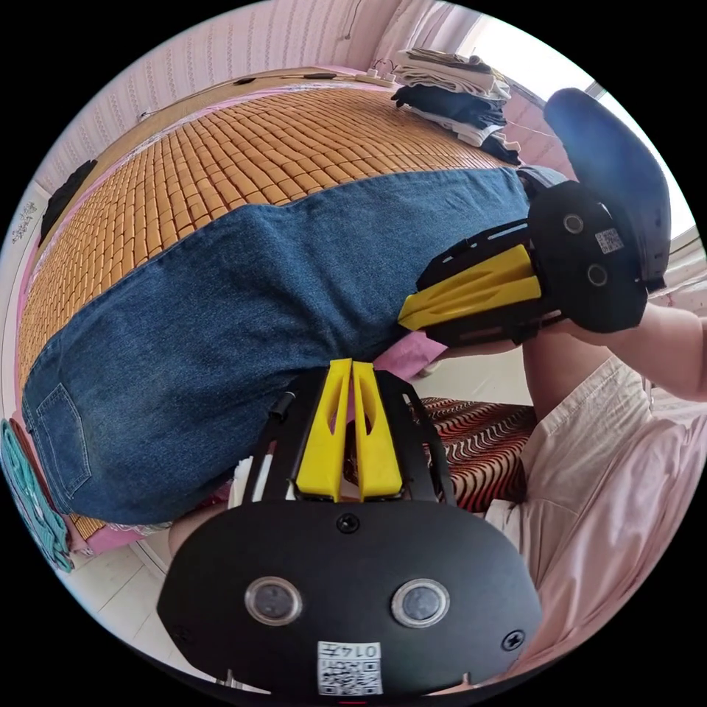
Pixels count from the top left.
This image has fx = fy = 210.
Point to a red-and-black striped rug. column 479, row 442
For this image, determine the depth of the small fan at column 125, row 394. I can't spot any small fan.
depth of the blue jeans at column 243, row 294 Approx. 201mm.
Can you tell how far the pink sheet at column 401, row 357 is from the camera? Approx. 263mm.
